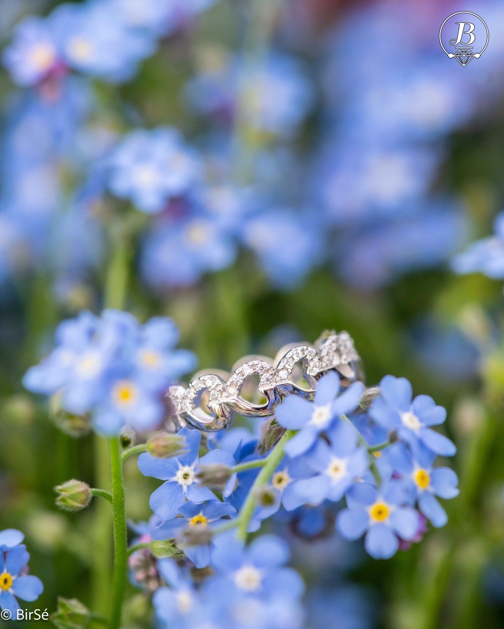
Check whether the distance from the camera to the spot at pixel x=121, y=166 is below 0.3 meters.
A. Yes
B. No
A
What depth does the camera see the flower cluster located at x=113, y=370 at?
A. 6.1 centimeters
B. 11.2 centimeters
B
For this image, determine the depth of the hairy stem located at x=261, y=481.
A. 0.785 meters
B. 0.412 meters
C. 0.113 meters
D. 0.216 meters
C
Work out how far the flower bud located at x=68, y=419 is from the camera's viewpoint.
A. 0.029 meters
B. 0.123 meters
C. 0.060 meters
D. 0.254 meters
B
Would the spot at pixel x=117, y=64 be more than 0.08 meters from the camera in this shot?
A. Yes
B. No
A
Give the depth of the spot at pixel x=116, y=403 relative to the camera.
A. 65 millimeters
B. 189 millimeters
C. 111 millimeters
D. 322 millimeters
C
